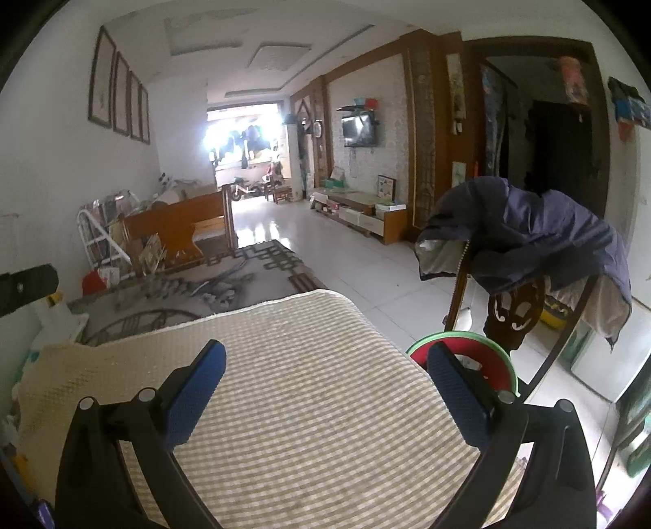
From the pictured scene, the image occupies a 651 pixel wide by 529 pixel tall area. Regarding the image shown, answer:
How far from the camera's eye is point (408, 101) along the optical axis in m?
2.023

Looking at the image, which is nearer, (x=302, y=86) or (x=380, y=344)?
(x=380, y=344)

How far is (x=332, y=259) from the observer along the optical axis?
96.70 inches

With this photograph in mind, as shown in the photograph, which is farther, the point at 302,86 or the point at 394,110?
the point at 302,86

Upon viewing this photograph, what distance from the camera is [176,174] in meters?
2.921

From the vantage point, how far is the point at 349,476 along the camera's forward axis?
0.196m

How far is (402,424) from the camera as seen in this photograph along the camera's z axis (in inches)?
9.72

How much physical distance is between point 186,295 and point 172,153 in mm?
3345

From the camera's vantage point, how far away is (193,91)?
2.400 metres

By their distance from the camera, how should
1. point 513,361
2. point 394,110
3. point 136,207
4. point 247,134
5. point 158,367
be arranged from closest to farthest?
point 158,367
point 513,361
point 136,207
point 394,110
point 247,134

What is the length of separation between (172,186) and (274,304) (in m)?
3.492

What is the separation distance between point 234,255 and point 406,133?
96.69 inches

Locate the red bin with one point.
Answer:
(463, 361)

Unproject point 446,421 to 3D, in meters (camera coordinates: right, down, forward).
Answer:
(0.146, 0.177, 0.236)

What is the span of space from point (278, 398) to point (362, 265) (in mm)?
2049

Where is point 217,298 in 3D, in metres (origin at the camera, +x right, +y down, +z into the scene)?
(-0.242, 0.056, 0.521)

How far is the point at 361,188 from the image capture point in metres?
3.394

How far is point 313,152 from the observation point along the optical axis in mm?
4240
